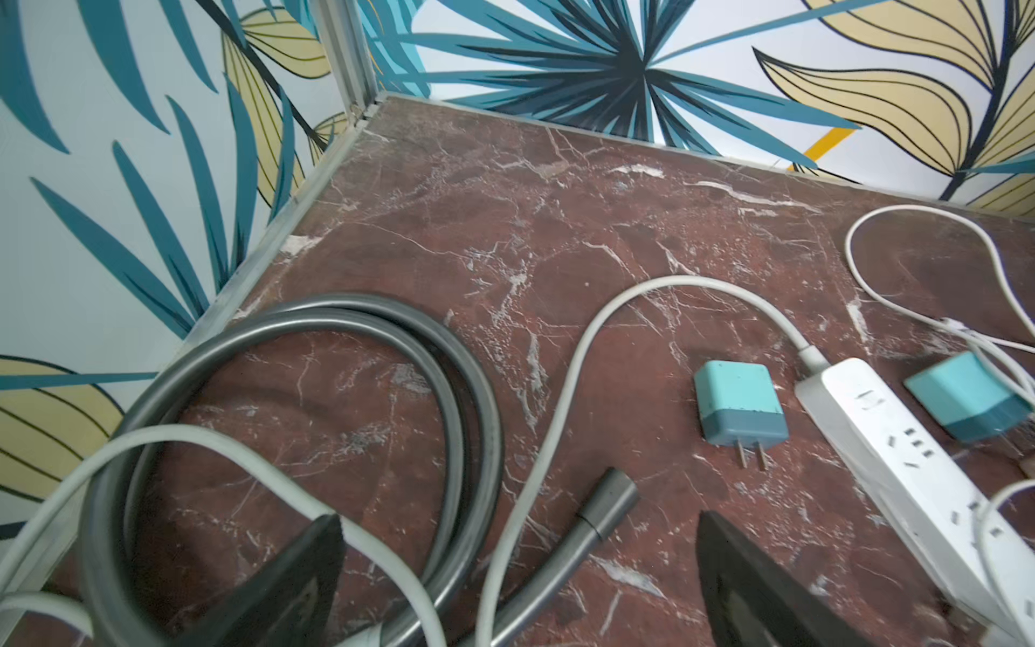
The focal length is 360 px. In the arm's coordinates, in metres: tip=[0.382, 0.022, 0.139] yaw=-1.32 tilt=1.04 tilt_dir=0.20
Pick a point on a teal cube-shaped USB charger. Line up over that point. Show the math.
Teal cube-shaped USB charger: pixel (738, 403)
Going straight down, the gripper lands at: (498, 546)
Error right in the image: about 0.145 m
Error up in the image: about 0.072 m
Image right, in the arm's axes = (cos(yaw), sin(yaw)) = (cos(-1.32), sin(-1.32)) = (0.248, -0.969)
Image up, in the arm's axes = (-sin(yaw), cos(yaw)) = (0.969, 0.248)
Move = error right * image right + error up * image up = 0.145 * (0.248, -0.969) + 0.072 * (0.969, 0.248) = (0.106, -0.123) m
Target = tip + move = (0.382, 0.022) + (0.106, -0.123) = (0.488, -0.101) m
Length of the move = sqrt(0.106^2 + (-0.123)^2) = 0.162 m
Lined up already (within 0.02 m)? 0.162 >= 0.02, so no
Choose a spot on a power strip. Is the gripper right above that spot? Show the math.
Power strip: pixel (914, 481)
Going straight down, the gripper lands at: (498, 546)
Error right in the image: about 0.237 m
Error up in the image: about 0.031 m
Image right, in the arm's axes = (cos(yaw), sin(yaw)) = (cos(-1.32), sin(-1.32)) = (0.248, -0.969)
Image up, in the arm's axes = (-sin(yaw), cos(yaw)) = (0.969, 0.248)
Move = error right * image right + error up * image up = 0.237 * (0.248, -0.969) + 0.031 * (0.969, 0.248) = (0.089, -0.222) m
Target = tip + move = (0.382, 0.022) + (0.089, -0.222) = (0.471, -0.200) m
Length of the move = sqrt(0.089^2 + (-0.222)^2) = 0.239 m
Lined up (within 0.02 m)? 0.239 >= 0.02, so no
